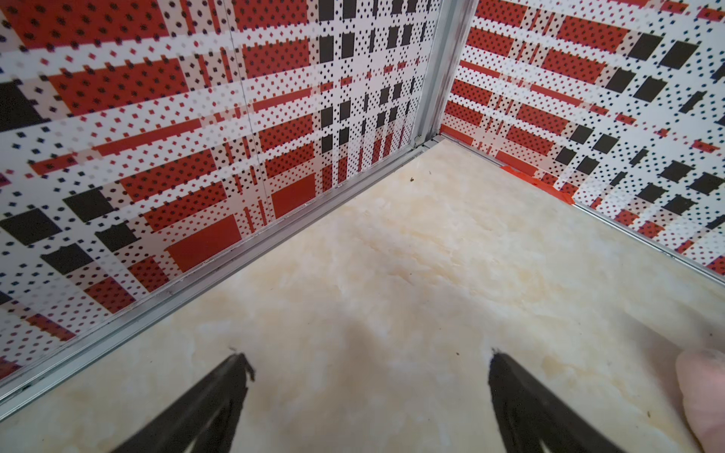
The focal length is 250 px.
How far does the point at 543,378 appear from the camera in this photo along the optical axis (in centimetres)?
20.5

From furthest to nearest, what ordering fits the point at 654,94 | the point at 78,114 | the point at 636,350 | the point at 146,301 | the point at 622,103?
1. the point at 622,103
2. the point at 654,94
3. the point at 146,301
4. the point at 636,350
5. the point at 78,114

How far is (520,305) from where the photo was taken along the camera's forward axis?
245 mm

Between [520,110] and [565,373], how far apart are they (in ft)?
1.127

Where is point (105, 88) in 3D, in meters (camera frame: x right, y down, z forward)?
(-0.167, -0.081, 0.162)

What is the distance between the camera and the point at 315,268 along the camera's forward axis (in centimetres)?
24.7

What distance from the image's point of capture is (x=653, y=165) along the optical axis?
0.330m

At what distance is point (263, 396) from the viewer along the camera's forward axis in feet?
0.579

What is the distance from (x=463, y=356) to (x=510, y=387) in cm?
14.4

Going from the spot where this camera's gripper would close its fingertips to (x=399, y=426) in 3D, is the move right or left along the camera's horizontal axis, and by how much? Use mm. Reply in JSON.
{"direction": "right", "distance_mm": 23}

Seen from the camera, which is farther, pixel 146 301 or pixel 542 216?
pixel 542 216

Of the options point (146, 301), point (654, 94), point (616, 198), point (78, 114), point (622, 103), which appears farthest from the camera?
point (616, 198)

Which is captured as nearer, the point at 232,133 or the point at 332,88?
the point at 232,133

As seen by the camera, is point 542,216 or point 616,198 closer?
point 542,216

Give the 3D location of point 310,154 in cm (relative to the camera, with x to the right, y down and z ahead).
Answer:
(-7.3, -8.4, 32.6)

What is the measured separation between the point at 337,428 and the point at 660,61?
472 millimetres

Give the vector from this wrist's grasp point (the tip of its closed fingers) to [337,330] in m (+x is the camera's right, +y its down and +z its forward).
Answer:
(-0.024, 0.032, 0.118)

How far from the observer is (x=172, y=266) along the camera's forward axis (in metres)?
0.265

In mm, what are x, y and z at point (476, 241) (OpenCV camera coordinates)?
(125, 18, 294)

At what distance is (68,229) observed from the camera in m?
0.186

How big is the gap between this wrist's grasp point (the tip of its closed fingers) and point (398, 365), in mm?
120

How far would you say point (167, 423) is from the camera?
2.50 inches

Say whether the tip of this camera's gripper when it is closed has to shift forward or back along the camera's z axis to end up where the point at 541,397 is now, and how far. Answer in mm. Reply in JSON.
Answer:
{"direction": "back", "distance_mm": 25}

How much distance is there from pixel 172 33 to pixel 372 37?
0.207 meters

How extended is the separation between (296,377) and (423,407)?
0.308ft

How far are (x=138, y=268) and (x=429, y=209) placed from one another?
309 millimetres

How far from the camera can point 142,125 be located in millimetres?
186
